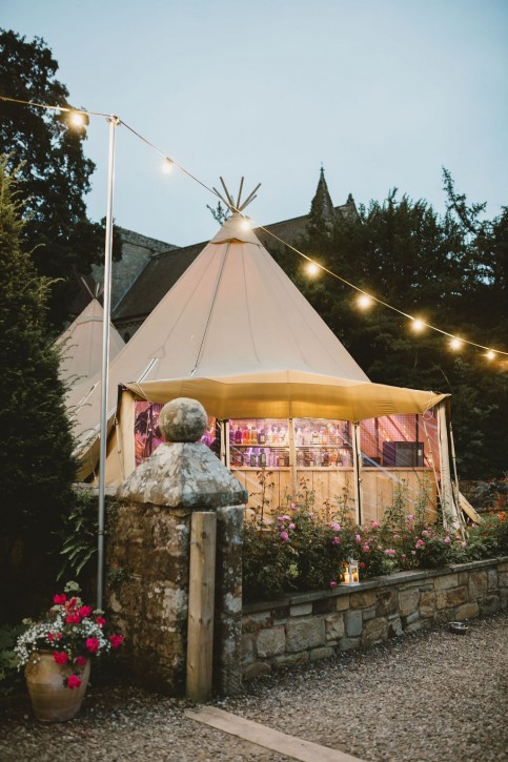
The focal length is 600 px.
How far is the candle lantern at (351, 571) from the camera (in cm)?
468.0
